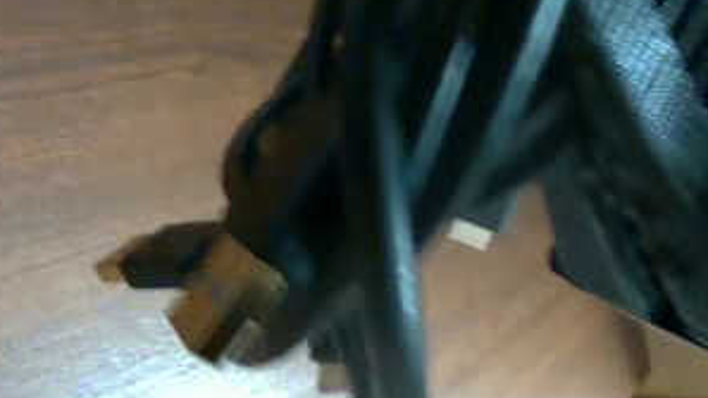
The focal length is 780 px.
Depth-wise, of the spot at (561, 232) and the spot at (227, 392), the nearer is the spot at (561, 232).
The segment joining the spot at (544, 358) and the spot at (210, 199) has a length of 350 millimeters.
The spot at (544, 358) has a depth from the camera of 635 millimeters.
